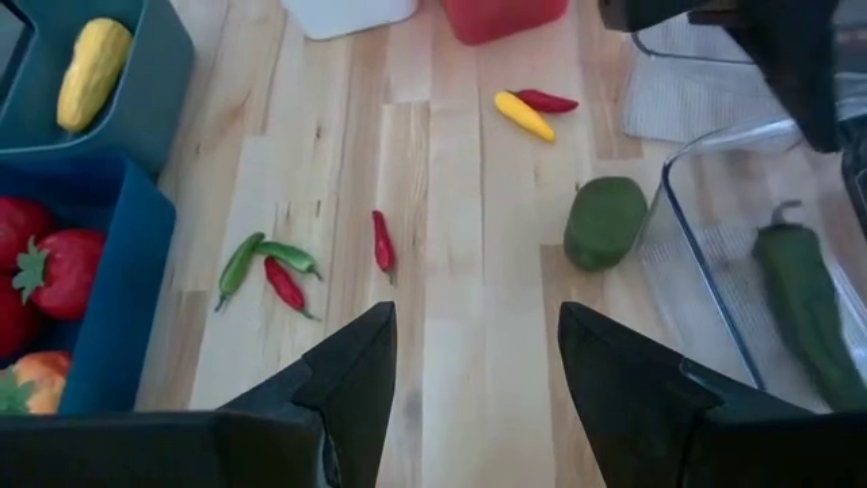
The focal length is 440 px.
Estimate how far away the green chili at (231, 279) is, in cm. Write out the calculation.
True size ≈ 6.9 cm
Opposite edges: (216, 311), (254, 233)
Size in the image = √((254 - 216)² + (311 - 233)²) = 87 px
Distance = focal length · true size / size in the image = 440 · 6.9 / 87 = 34.9 cm
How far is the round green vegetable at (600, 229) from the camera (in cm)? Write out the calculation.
True size ≈ 7.4 cm
Opposite edges: (584, 270), (623, 176)
Size in the image = √((623 - 584)² + (270 - 176)²) = 102 px
Distance = focal length · true size / size in the image = 440 · 7.4 / 102 = 31.9 cm
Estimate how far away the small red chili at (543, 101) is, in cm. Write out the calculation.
True size ≈ 5.3 cm
Opposite edges: (513, 93), (572, 110)
Size in the image = √((572 - 513)² + (110 - 93)²) = 61 px
Distance = focal length · true size / size in the image = 440 · 5.3 / 61 = 38.2 cm
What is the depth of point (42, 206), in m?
0.36
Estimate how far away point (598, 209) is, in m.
0.30
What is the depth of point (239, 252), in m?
0.36
